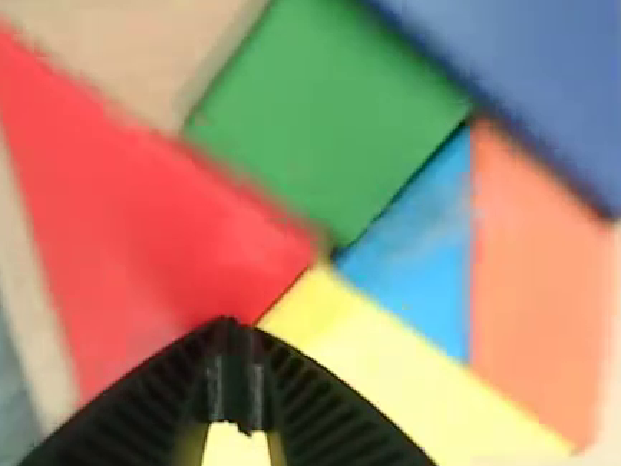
Pixel column 197, row 276 sits 0.115 m from the camera.
A string stretched from the dark blue triangle near column 522, row 25 to pixel column 238, row 148 would measure 0.049 m.
From the viewpoint of this photo, the green square near column 329, row 139 is 0.108 m away.
The nearer to the camera, of the dark blue triangle near column 522, row 25 and pixel column 412, row 356, is the dark blue triangle near column 522, row 25.
The distance between the lens and pixel column 441, row 50 is 0.101 m.
In this image, the depth of pixel column 527, row 164 is roughly 0.111 m.
The green square near column 329, row 139 and the red triangle near column 128, row 233 are 0.039 m apart.
